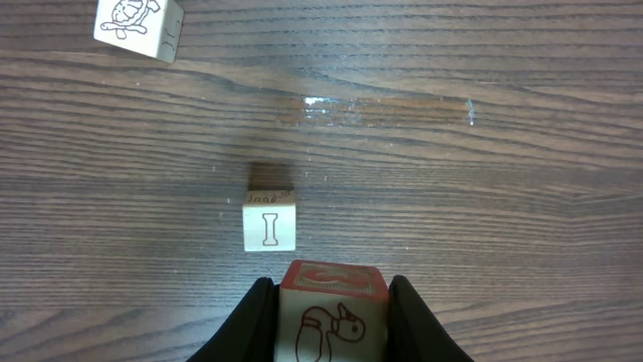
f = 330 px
1. Measure the gap from the fingertips to the cube at (334, 295). In cm, please.
Distance is 1.5cm.
